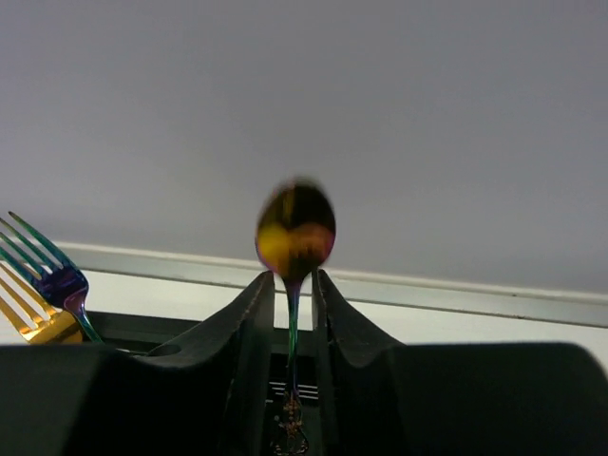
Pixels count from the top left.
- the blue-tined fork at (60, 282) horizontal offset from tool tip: Left by 12.9 cm
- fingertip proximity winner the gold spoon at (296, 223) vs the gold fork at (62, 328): The gold spoon
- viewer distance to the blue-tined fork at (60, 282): 20.3 cm
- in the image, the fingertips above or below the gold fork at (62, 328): Above
